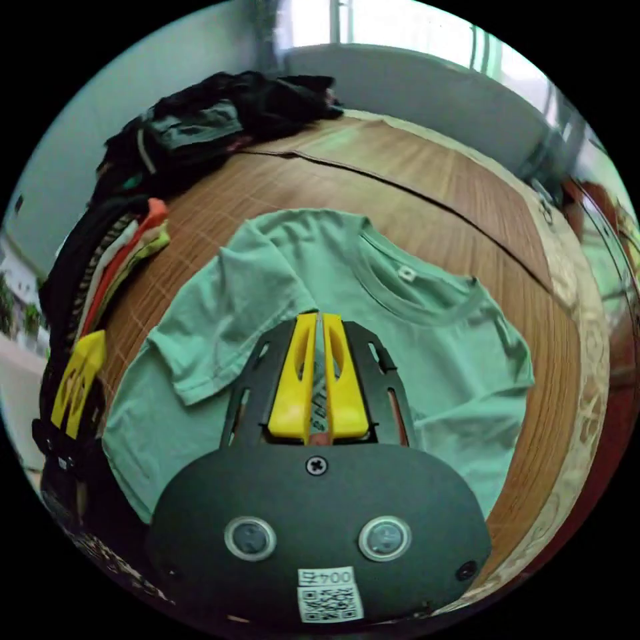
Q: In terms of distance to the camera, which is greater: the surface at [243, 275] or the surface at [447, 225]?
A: The surface at [447, 225].
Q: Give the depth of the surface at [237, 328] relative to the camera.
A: 20.4 cm.
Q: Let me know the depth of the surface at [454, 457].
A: 14.7 cm.
